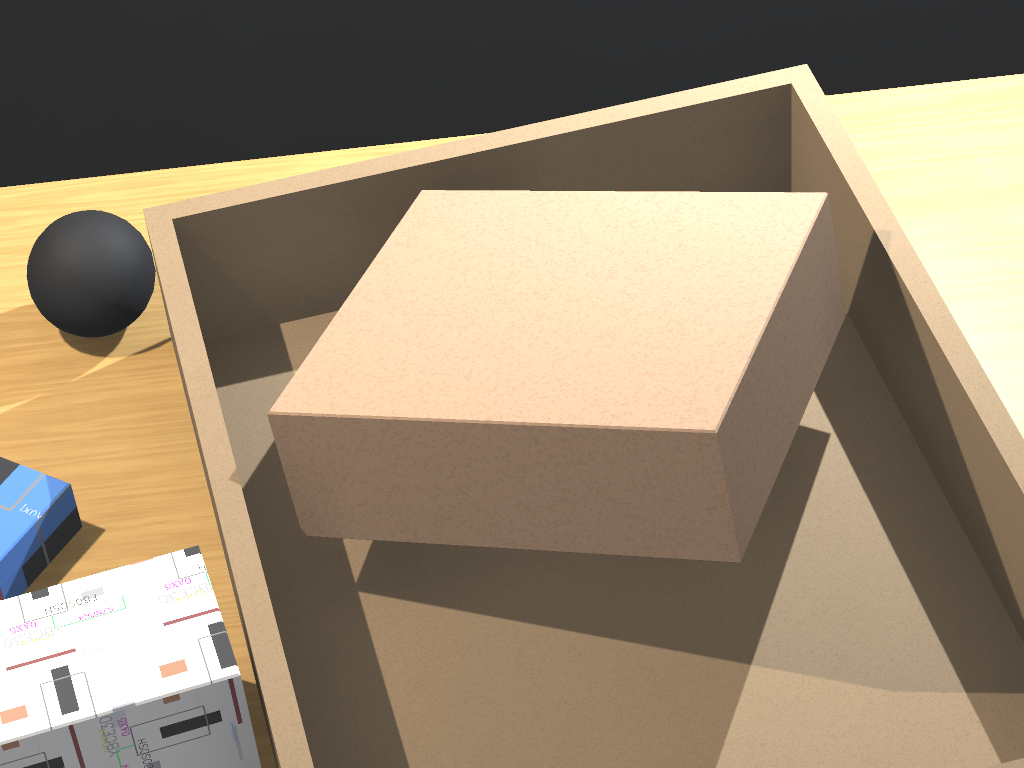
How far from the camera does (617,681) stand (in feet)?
3.35

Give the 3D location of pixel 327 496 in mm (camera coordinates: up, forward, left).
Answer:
(-44, 1030, 72)

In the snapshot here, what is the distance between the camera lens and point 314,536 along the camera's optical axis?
1046 mm

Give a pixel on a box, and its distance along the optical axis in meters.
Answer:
(567, 372), 0.997 meters

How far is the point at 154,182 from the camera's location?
1.27 metres

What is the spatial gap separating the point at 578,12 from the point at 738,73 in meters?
0.11

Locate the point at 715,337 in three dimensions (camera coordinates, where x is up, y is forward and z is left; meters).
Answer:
(0.018, 0.997, -0.077)

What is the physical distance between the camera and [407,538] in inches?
40.49

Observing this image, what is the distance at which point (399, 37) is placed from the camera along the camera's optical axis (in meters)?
1.53

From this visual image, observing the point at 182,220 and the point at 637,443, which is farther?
the point at 182,220

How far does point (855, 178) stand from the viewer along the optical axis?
1115 mm

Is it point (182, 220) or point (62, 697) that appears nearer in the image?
point (62, 697)

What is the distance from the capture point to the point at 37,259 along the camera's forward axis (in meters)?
1.16

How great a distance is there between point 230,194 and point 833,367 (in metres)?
0.27

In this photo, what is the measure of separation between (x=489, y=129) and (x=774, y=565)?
579 mm

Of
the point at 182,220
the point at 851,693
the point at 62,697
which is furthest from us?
the point at 182,220

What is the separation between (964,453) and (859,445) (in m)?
0.07

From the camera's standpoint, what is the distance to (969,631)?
1025mm
